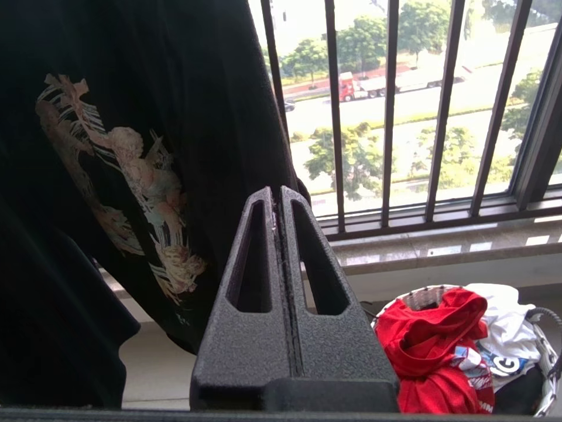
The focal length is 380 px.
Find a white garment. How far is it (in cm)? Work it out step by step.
Position in the image: (507, 347)
Opposite edges: (497, 284), (515, 377)
Apparent size = √((515 - 497)² + (377 - 284)²) = 95 px
Real size ≈ 21.0 cm
Distance = focal length × real size / apparent size = 380 × 21.0 / 95 = 84.0 cm
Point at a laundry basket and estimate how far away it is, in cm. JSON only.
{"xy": [421, 298], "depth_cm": 95.4}
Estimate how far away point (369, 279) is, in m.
1.173
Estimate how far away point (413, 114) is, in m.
0.947
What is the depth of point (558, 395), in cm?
101.9
